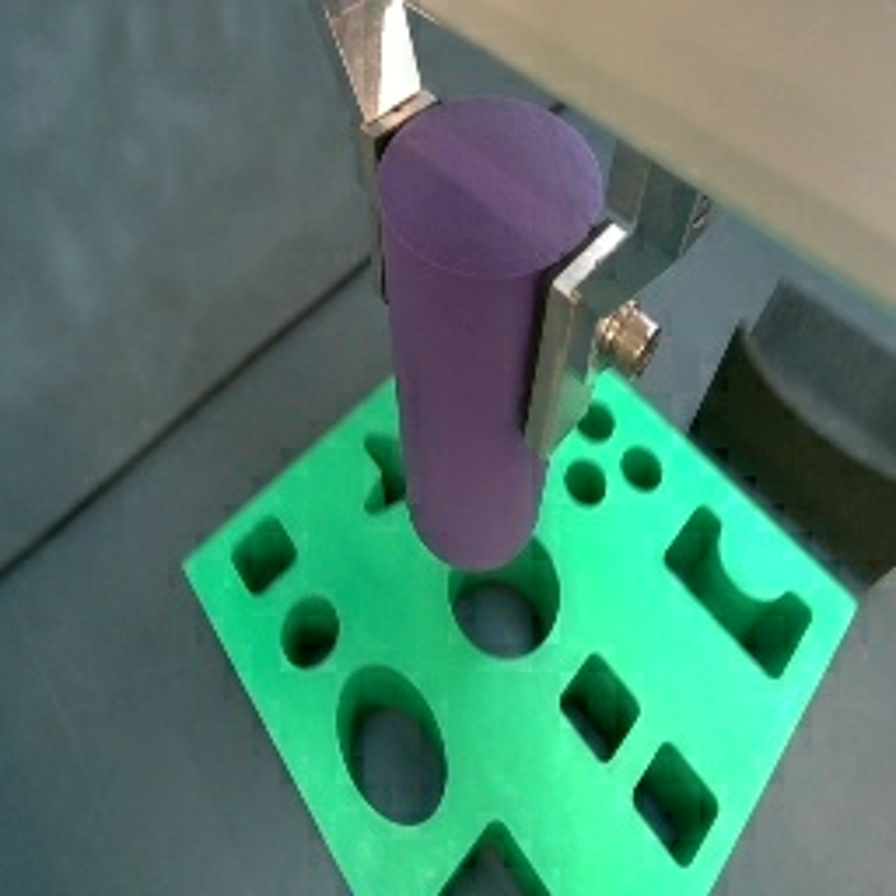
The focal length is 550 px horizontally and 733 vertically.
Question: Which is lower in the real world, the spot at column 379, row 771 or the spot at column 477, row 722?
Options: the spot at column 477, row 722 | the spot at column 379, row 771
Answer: the spot at column 379, row 771

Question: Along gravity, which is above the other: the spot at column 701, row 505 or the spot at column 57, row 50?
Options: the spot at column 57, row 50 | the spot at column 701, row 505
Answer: the spot at column 57, row 50

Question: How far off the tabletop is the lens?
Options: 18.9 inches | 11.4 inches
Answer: 11.4 inches

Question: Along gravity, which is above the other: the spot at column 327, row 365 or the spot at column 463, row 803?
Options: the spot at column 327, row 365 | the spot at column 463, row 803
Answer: the spot at column 463, row 803

